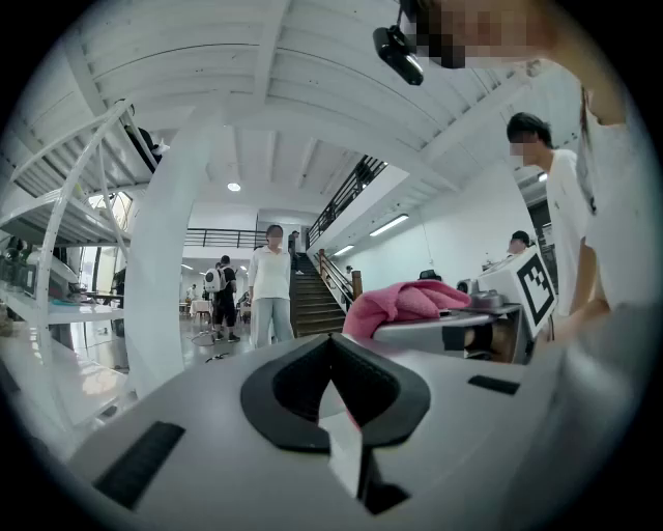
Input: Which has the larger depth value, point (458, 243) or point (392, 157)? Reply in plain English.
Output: Point (458, 243), I'd say.
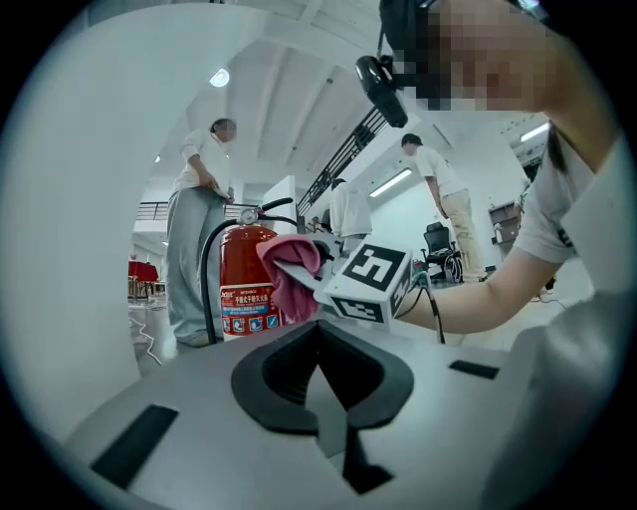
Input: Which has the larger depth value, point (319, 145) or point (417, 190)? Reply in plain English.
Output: Point (319, 145), I'd say.
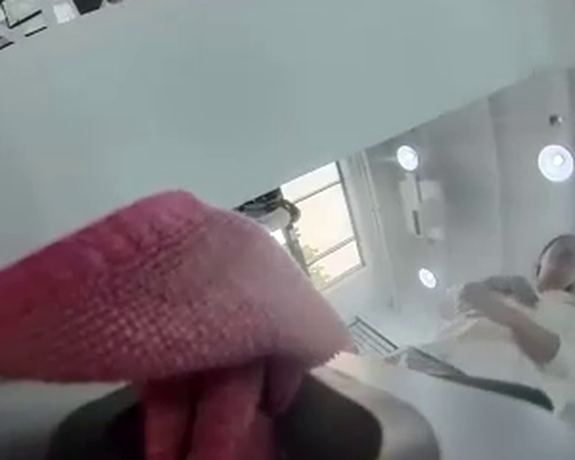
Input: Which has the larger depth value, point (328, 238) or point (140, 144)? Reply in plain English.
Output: Point (328, 238), I'd say.
